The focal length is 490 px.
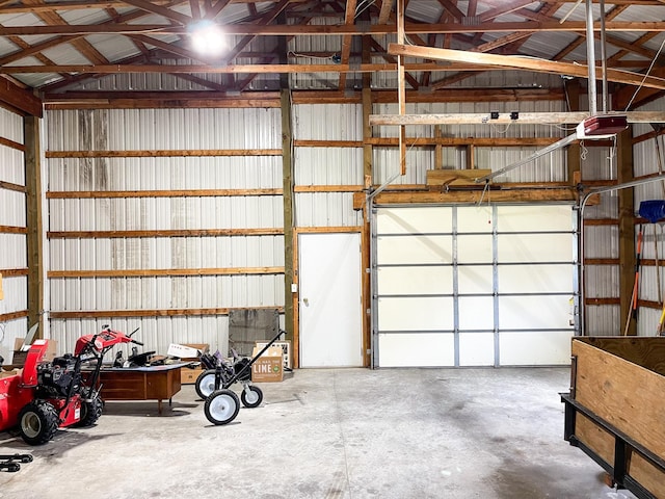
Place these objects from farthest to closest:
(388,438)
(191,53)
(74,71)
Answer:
(191,53) → (74,71) → (388,438)

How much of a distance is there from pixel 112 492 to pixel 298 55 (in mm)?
7441

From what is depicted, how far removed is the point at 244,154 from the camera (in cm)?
907

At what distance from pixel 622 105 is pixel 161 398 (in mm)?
8998

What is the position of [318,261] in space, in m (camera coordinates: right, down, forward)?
(-0.26, 0.22, 9.06)

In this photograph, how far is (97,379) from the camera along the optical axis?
605 centimetres

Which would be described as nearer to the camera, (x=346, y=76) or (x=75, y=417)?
(x=75, y=417)

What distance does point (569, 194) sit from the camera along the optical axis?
8.96 metres

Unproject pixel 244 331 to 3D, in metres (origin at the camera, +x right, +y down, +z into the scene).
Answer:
(-1.58, 1.47, 8.87)

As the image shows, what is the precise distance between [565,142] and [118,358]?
5882 millimetres

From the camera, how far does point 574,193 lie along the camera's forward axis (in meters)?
8.96

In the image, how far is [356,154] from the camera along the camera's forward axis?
9172mm

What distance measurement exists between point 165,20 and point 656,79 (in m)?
7.14

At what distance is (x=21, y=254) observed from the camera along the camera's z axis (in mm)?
8477

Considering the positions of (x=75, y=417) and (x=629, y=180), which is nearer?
(x=75, y=417)

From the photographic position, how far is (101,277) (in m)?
8.95

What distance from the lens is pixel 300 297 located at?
9.02 m

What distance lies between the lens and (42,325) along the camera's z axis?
28.6ft

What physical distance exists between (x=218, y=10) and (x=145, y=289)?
5.06 meters

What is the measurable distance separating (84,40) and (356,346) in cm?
676

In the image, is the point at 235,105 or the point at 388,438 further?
the point at 235,105

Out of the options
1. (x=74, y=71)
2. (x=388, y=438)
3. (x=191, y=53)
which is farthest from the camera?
(x=191, y=53)

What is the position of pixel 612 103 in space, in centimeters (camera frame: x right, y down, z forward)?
(521, -271, 916)
